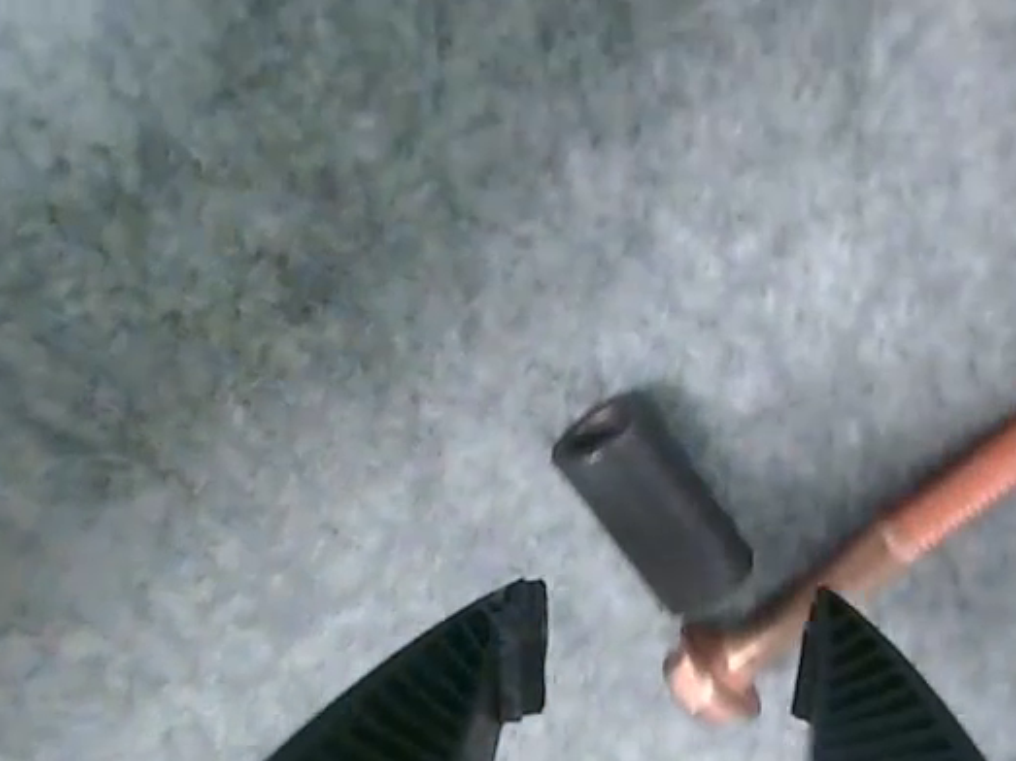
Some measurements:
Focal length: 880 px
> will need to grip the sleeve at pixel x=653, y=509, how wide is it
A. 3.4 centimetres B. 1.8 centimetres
B
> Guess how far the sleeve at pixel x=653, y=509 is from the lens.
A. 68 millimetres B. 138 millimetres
B
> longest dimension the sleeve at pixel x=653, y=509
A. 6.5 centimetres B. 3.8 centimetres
B
